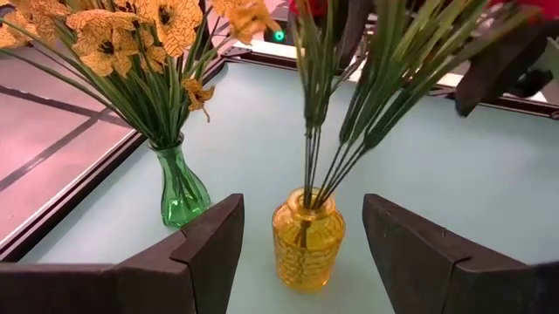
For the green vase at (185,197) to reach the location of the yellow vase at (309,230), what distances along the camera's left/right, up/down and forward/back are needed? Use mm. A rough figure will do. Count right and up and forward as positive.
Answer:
(139, -16, -92)
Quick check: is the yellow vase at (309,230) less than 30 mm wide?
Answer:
No
